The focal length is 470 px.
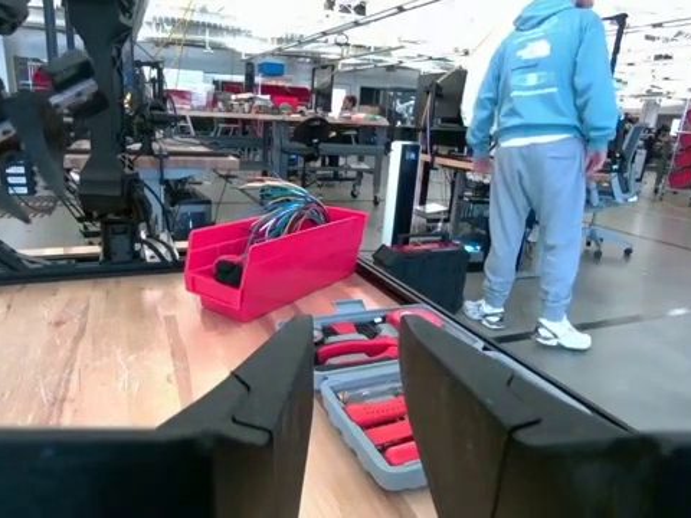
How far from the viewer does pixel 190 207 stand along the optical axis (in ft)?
7.40

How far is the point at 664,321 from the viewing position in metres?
2.69

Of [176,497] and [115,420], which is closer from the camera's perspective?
[176,497]

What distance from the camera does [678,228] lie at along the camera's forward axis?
4616 millimetres

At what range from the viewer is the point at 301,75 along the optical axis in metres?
4.73

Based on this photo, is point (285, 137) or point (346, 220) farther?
point (285, 137)

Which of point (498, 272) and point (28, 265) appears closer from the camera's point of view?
point (28, 265)

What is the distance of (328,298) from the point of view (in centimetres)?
64.9

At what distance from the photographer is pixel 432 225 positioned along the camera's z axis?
3926 mm

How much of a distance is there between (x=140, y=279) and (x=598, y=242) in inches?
156.71

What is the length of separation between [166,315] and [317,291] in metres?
0.21

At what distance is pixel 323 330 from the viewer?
1.702 ft

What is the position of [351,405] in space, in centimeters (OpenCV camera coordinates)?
(0.5, 12.0, 38.7)

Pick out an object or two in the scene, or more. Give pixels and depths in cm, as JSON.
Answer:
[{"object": "person", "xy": [540, 158], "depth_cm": 197.2}]

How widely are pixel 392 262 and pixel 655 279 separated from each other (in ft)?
7.32

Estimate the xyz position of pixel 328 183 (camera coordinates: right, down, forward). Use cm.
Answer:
(-17.4, -76.0, 472.8)

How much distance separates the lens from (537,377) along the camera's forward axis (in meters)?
0.44

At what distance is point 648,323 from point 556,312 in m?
0.78
